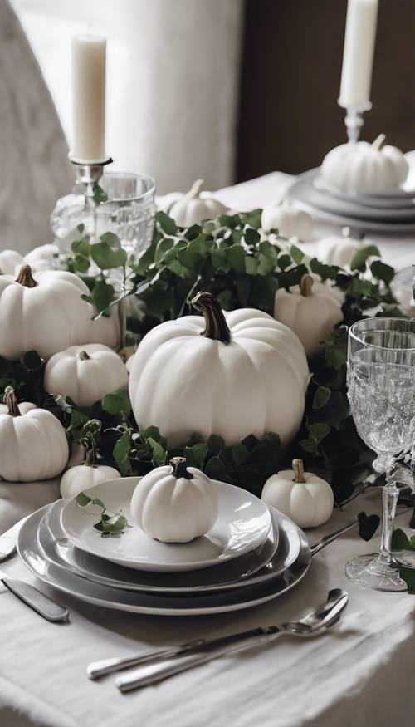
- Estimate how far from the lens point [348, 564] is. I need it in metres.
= 1.46
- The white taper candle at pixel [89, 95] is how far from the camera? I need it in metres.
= 1.98
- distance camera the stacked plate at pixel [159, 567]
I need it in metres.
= 1.36
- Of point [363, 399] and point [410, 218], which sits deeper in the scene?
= point [410, 218]
